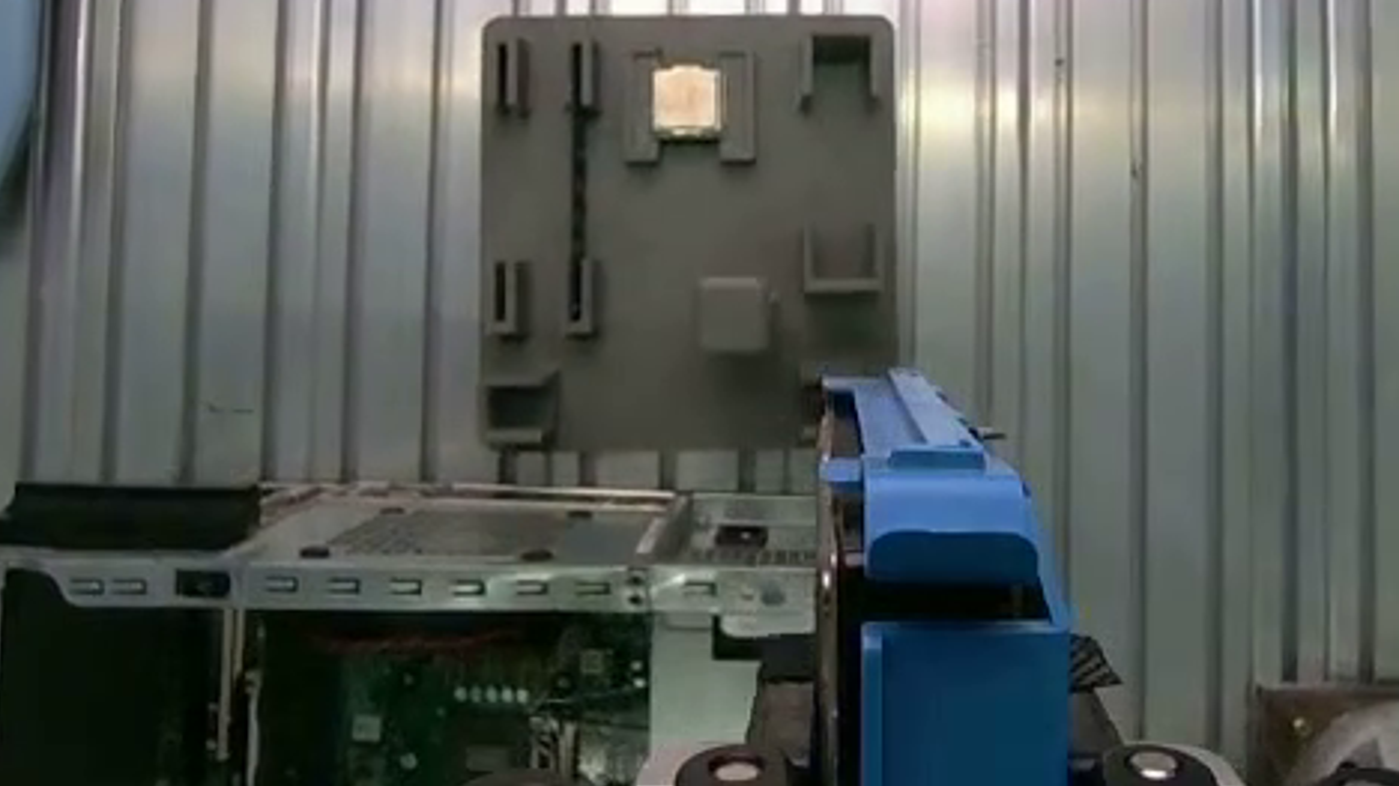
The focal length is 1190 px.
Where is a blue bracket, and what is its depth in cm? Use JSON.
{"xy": [961, 697], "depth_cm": 11.8}
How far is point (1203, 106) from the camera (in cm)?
61.6
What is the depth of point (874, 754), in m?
0.115
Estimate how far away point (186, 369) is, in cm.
59.1
